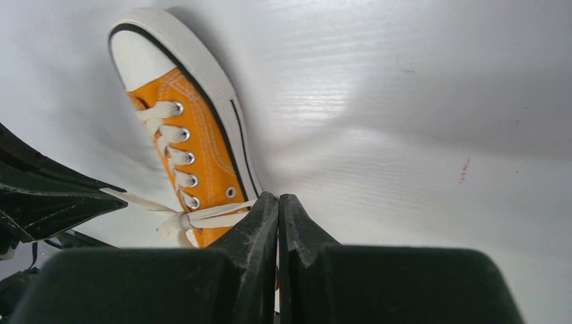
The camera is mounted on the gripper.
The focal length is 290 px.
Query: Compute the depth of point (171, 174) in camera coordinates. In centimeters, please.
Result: approximately 22 centimeters
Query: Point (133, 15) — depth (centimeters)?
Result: approximately 18 centimeters
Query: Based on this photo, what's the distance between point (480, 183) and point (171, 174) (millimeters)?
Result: approximately 205 millimeters
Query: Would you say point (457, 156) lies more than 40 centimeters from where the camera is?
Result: no
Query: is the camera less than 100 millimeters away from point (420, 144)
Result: no
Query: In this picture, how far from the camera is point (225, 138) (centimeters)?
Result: approximately 20 centimeters
